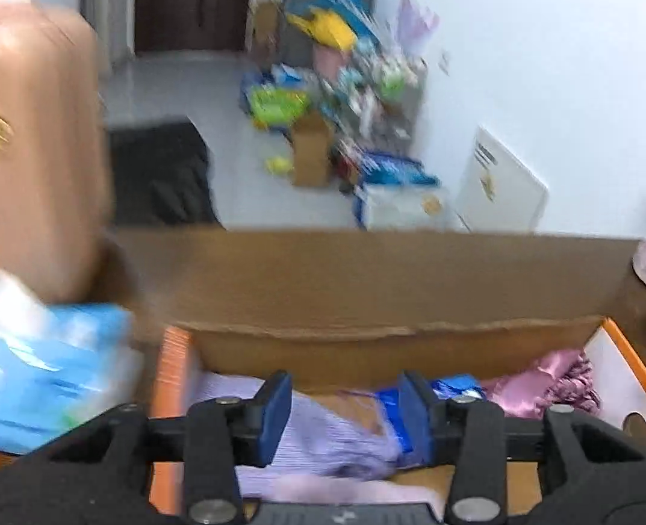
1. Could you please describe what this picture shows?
A black two-jawed gripper is over an orange-edged cardboard box of fabric items, with a pink case-like object and a blue packet to the left and a pile of assorted items in the background.
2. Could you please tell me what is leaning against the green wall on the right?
The wall is white; a pale panel leans there.
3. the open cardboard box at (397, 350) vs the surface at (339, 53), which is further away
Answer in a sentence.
The surface at (339, 53) is the more distant one.
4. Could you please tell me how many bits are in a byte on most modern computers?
Eight bits.
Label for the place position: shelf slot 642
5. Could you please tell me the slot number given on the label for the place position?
The label gives slot number 642.
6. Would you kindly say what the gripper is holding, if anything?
The gripper's jaws are open and don't appear to be holding anything.
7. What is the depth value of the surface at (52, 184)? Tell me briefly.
27.1 cm, roughly.
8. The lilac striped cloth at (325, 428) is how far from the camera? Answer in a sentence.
Its depth is about 25.2 cm.
